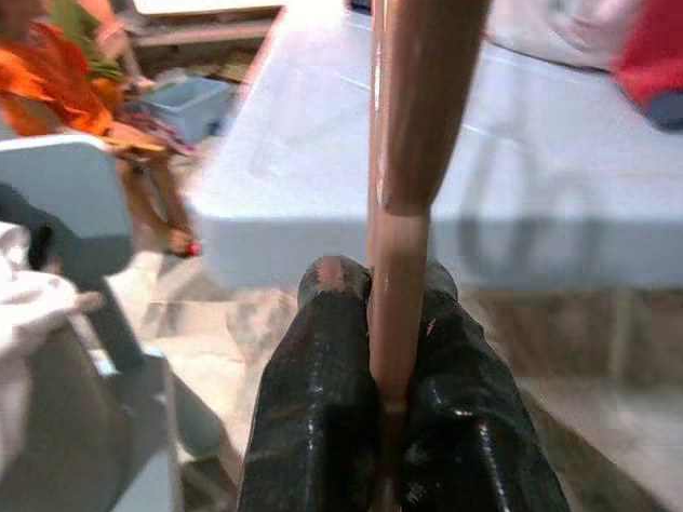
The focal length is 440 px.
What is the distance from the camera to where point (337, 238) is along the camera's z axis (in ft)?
0.650

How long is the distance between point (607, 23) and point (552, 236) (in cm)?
21.7

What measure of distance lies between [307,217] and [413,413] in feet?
0.461

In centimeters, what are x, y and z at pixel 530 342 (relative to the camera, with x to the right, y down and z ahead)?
(43.5, 20.1, 99.8)

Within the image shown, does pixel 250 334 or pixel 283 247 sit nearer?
pixel 283 247

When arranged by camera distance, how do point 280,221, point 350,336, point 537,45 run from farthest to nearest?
point 537,45 → point 280,221 → point 350,336

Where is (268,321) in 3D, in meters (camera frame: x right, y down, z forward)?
(-0.178, 0.161, 1.065)

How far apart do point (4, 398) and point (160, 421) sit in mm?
346

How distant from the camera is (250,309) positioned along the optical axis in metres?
1.096

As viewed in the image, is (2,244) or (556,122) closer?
(556,122)

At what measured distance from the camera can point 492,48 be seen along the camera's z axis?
37.8 cm

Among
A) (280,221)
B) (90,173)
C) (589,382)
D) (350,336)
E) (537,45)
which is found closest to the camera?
(350,336)

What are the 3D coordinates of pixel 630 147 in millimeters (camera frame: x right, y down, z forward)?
(160, -60, 238)

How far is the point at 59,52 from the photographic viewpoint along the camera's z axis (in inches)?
42.07

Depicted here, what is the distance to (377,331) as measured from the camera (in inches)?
2.38

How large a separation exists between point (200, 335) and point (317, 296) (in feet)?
3.437

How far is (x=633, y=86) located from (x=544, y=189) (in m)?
0.140

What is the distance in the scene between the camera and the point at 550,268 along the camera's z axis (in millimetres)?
204

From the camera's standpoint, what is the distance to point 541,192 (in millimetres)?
201

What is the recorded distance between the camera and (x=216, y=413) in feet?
2.980

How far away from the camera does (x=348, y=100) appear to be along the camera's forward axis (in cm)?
28.9

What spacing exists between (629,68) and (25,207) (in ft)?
1.970

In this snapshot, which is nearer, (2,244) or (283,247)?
(283,247)
